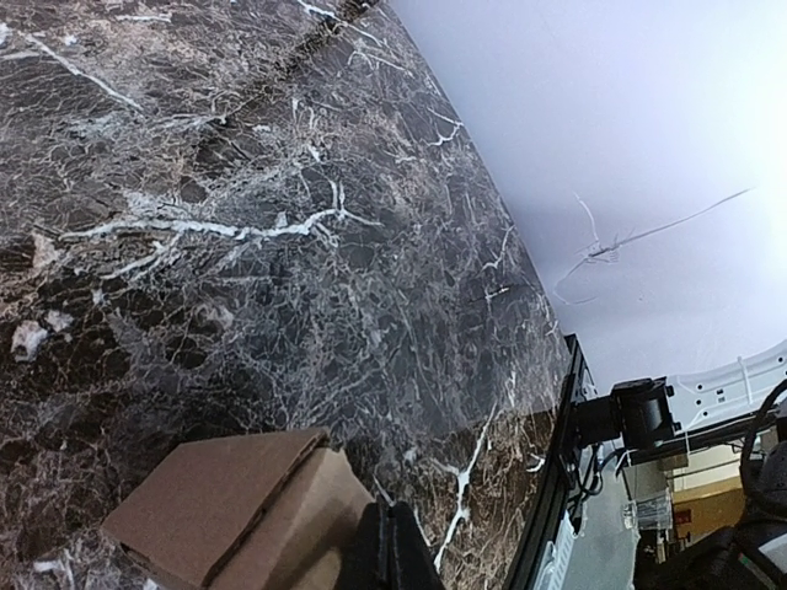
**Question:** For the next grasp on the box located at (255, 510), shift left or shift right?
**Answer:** Left.

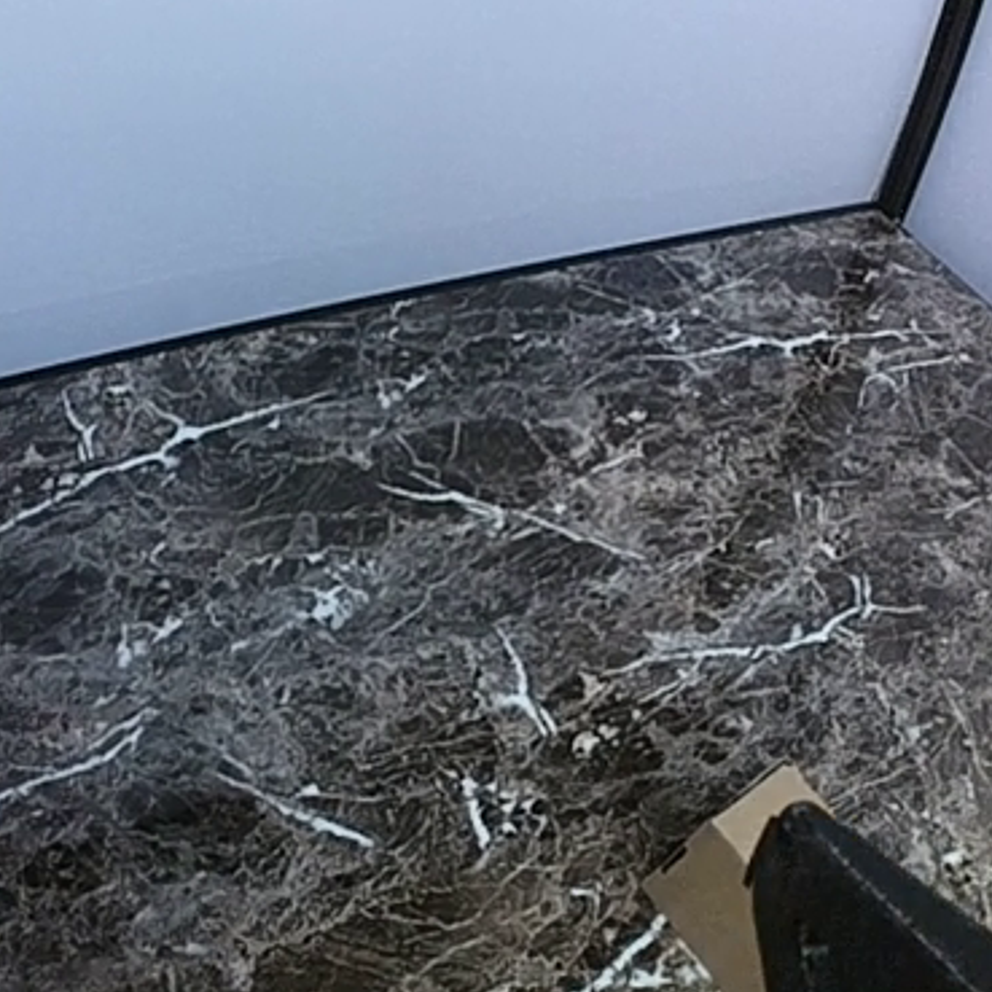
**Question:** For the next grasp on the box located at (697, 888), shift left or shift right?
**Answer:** Right.

